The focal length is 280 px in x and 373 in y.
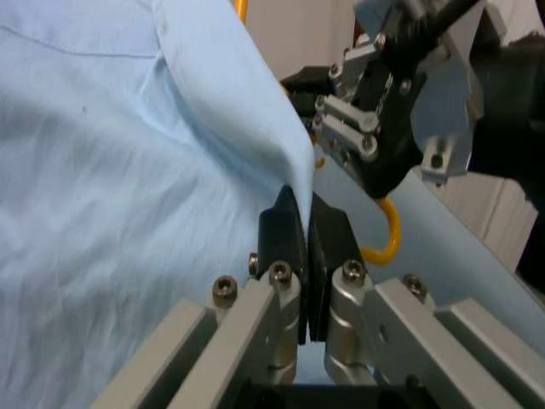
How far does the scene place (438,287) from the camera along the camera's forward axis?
55.6 cm

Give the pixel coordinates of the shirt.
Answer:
[128, 170]
